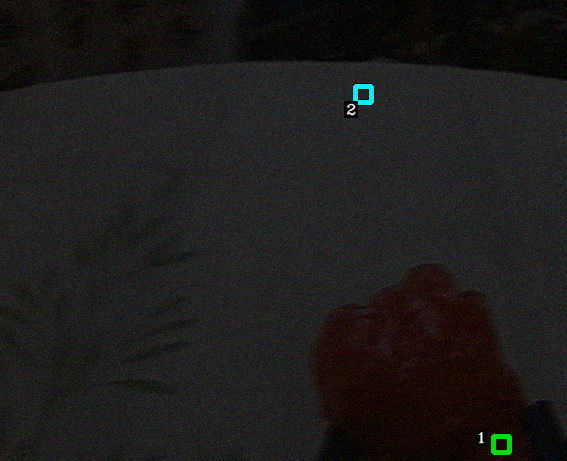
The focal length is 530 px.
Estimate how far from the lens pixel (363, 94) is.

about 0.283m

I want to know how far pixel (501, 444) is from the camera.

about 0.094m

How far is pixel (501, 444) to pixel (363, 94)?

about 0.222m

